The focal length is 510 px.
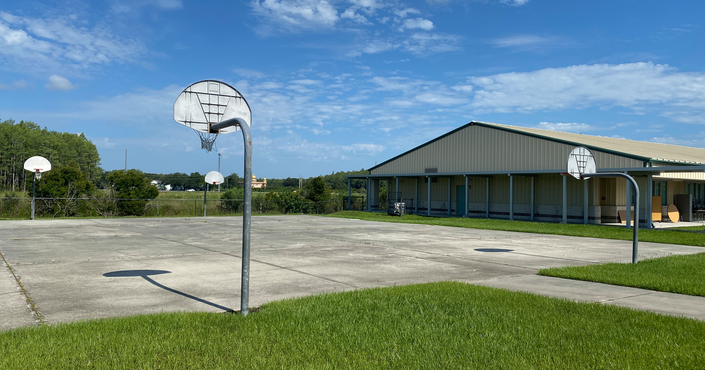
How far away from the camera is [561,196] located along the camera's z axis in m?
29.2

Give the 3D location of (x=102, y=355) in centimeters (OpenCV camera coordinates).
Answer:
(-233, 159, 479)

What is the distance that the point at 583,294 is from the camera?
822 centimetres

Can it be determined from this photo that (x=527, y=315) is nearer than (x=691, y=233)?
Yes

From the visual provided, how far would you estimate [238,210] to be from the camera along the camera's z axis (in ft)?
133

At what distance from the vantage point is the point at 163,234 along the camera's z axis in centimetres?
1914

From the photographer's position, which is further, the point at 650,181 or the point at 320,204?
the point at 320,204

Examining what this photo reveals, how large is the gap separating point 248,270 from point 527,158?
86.8 ft

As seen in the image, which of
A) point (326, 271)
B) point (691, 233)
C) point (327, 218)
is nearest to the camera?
point (326, 271)

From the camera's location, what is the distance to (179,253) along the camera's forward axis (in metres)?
13.4

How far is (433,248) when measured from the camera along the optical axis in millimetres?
15325

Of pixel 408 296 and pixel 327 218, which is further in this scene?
pixel 327 218

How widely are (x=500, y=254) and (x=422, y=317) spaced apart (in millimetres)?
8229

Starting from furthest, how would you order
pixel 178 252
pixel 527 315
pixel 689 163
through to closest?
pixel 689 163, pixel 178 252, pixel 527 315

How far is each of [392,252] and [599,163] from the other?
17474 mm

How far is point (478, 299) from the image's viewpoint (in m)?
7.52

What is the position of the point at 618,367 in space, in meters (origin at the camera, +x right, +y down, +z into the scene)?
(2.38, 1.63, 4.55)

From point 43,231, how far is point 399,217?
20.3 meters

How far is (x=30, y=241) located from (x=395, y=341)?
15.4 m

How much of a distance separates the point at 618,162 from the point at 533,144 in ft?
17.3

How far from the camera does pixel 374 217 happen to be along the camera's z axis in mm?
33801

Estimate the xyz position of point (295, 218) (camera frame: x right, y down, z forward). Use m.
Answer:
(-3.65, 2.14, 32.87)

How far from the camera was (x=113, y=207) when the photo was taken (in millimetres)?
36425
